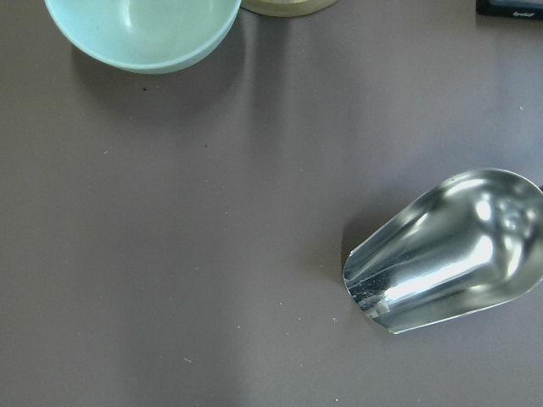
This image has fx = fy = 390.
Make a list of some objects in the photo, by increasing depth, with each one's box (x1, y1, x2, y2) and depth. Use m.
- metal scoop: [343, 170, 543, 333], 0.295 m
- light blue bowl: [45, 0, 241, 74], 0.305 m

